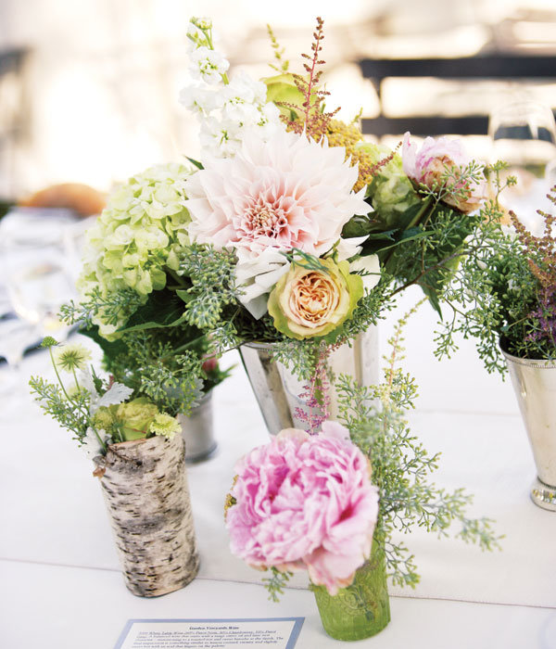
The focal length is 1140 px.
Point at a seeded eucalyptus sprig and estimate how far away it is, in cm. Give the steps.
Pixel: (403, 467)
Edge pixels: (388, 341), (418, 580)
Size in pixels = sqrt((418 - 388)^2 + (580 - 341)^2) = 241 px
Actual size ≈ 15.3 cm
Distance from the camera = focal length * actual size / size in pixels = 1140 * 15.3 / 241 = 72.4 cm
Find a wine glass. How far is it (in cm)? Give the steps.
Pixel: (525, 157)
Edge pixels: (520, 101), (534, 234)
Size in pixels = sqrt((534 - 520)^2 + (234 - 101)^2) = 134 px
Actual size ≈ 14.4 cm
Distance from the camera = focal length * actual size / size in pixels = 1140 * 14.4 / 134 = 122.5 cm
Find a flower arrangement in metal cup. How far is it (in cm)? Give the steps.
Pixel: (267, 230)
Edge pixels: (67, 316), (459, 144)
Size in pixels = sqrt((459 - 67)^2 + (316 - 144)^2) = 428 px
Actual size ≈ 30.5 cm
Distance from the camera = focal length * actual size / size in pixels = 1140 * 30.5 / 428 = 81.2 cm
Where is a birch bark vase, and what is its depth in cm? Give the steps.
Pixel: (150, 513)
Edge pixels: (137, 440), (163, 592)
Size in pixels = sqrt((163 - 137)^2 + (592 - 440)^2) = 154 px
Actual size ≈ 11.1 cm
Distance from the camera = focal length * actual size / size in pixels = 1140 * 11.1 / 154 = 82.2 cm
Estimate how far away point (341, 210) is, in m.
0.768
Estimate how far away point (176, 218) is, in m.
0.831
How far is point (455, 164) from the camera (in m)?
0.808
